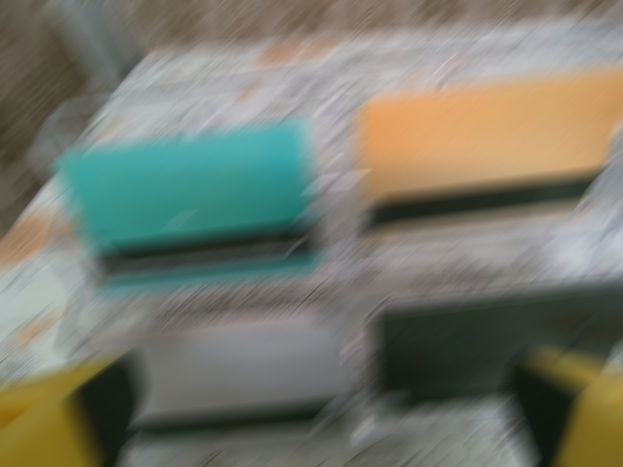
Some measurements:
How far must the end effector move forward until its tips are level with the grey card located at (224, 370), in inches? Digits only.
1.1
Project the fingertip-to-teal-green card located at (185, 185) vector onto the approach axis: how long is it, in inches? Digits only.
2.1
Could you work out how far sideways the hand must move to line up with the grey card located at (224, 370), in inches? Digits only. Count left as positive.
1.3
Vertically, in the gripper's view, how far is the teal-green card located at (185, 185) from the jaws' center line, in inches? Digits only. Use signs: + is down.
-1.2
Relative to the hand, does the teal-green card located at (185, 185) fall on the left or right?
left
